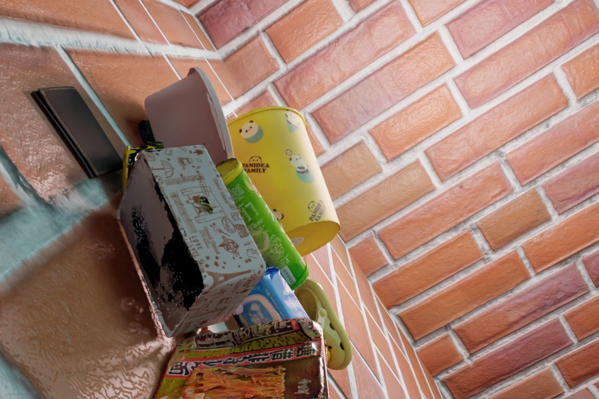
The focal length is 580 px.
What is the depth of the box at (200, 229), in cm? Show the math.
Opposite edges: (151, 149), (223, 321)
True size ≈ 22.2 cm
Apparent size = √((223 − 151)² + (321 − 149)²) = 186 px
Depth = focal length × true size ÷ apparent size = 580 × 22.2 ÷ 186 = 69.2 cm
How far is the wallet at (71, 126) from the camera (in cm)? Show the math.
Opposite edges: (50, 87), (110, 172)
True size ≈ 13.0 cm
Apparent size = √((110 − 50)² + (172 − 87)²) = 104 px
Depth = focal length × true size ÷ apparent size = 580 × 13.0 ÷ 104 = 72.5 cm
